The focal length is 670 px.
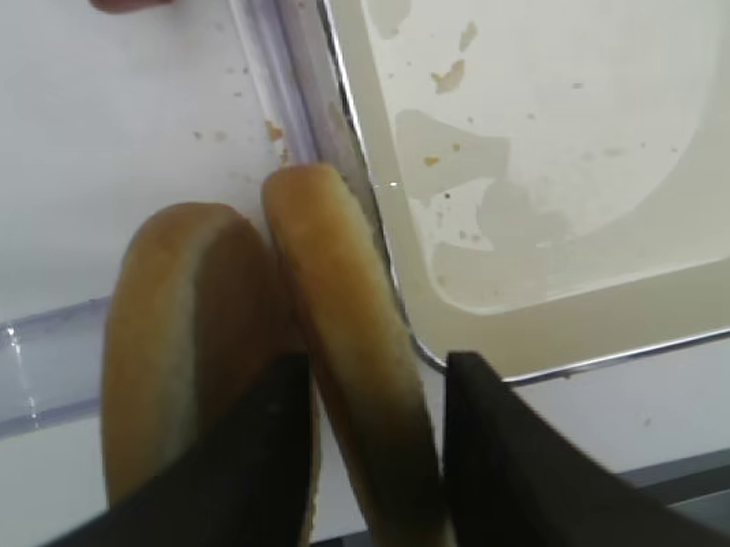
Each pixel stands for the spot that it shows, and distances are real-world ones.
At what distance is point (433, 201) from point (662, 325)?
0.240ft

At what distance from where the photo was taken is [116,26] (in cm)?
17.2

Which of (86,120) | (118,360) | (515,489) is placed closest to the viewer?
(515,489)

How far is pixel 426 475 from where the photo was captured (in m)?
0.110

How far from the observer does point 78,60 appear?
6.86 inches

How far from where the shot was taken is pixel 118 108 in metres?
0.179

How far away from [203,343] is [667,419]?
0.560 ft

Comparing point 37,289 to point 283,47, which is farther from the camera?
point 37,289

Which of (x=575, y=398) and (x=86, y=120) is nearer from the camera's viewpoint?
(x=86, y=120)

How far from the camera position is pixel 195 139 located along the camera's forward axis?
0.600 ft

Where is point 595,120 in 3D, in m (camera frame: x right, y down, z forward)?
(0.064, -0.043, 0.184)

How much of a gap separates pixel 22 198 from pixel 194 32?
67mm

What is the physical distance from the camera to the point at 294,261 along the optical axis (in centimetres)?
11.4

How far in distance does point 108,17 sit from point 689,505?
1.434 ft

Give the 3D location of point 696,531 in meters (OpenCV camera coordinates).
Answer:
(0.032, 0.025, 0.065)

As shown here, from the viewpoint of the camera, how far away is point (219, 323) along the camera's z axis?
12.7 cm

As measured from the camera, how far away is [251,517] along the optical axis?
73mm

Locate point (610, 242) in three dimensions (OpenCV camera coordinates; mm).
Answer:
(73, -9, 198)

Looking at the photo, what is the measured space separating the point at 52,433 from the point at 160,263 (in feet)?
0.412

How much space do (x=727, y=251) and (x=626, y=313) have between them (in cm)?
3.8

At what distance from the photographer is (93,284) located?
7.75 inches

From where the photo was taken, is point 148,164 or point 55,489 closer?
point 148,164

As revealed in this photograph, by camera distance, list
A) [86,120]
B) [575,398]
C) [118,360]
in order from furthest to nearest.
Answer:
[575,398] → [86,120] → [118,360]
